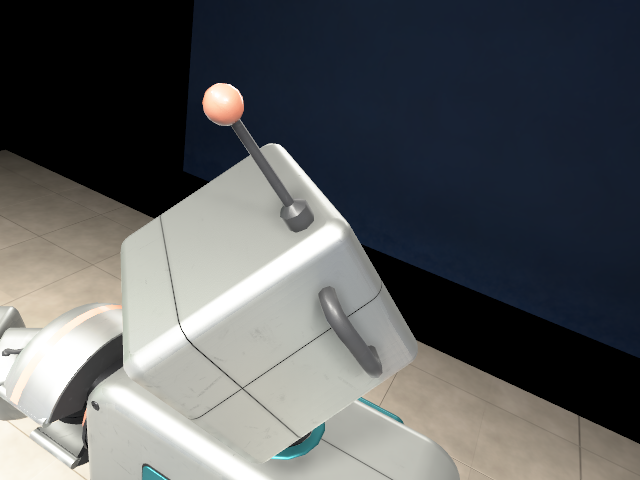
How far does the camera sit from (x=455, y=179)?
3450 millimetres

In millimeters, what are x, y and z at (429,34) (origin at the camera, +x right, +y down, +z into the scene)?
(757, -1420, 3191)

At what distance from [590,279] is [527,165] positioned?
3.051 feet

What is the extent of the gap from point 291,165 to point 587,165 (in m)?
3.24

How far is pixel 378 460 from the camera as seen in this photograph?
467mm

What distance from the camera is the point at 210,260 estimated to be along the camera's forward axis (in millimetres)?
324

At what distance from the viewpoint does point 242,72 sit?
3947mm

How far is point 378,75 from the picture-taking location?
3442mm

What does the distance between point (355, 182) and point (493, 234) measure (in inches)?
45.49

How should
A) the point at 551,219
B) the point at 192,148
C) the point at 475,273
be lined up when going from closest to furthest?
the point at 551,219, the point at 475,273, the point at 192,148

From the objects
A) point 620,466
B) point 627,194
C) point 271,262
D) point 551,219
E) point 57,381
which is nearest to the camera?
point 271,262

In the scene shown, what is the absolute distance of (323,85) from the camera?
144.16 inches

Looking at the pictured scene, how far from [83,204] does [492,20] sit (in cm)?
326.1

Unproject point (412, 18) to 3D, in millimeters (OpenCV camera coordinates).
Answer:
(642, -1537, 3205)

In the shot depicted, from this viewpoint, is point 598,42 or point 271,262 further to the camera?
point 598,42

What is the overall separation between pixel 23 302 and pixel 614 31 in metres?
3.74

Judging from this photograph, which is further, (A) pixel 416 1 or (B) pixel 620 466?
(A) pixel 416 1

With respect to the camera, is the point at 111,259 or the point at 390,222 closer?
the point at 111,259

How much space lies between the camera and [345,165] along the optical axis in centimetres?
381.3

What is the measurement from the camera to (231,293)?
290 mm

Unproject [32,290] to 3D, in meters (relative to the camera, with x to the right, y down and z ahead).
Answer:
(-1.654, 0.291, 2.657)

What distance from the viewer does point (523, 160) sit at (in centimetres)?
319.8

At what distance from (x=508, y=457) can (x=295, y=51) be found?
10.278 feet
